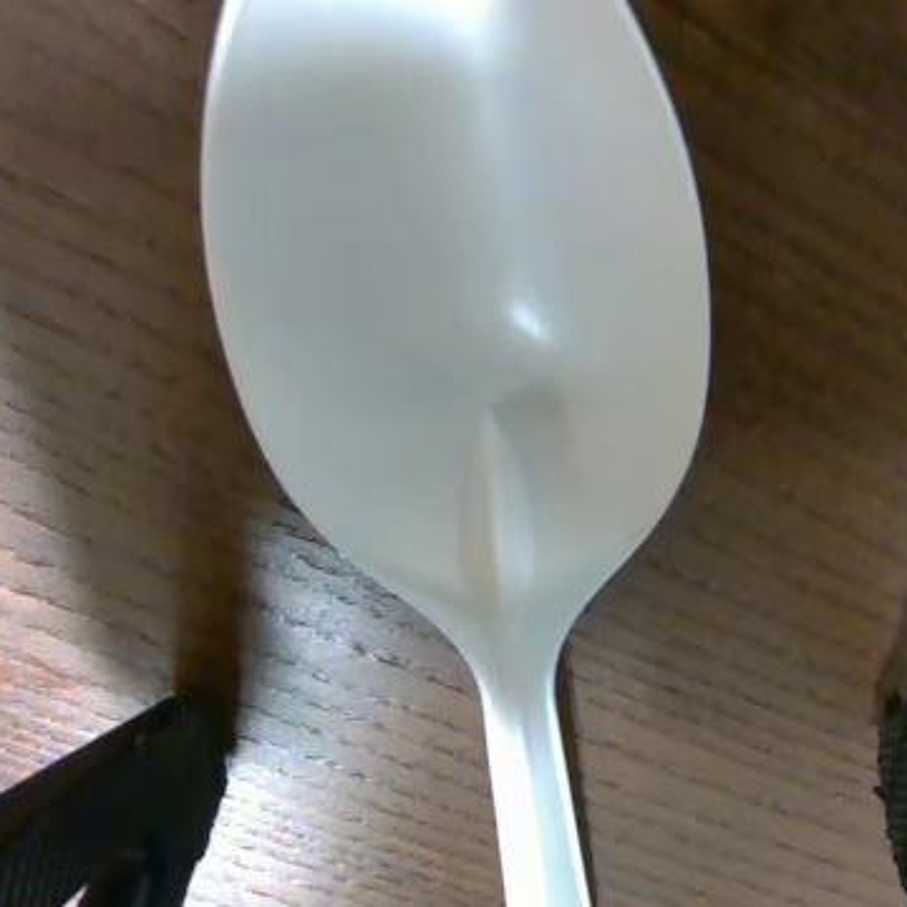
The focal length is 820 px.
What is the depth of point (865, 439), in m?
0.081
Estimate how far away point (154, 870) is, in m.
0.083
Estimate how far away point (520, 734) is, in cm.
9.2
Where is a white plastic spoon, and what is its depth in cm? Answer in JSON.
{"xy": [452, 222], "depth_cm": 6.2}
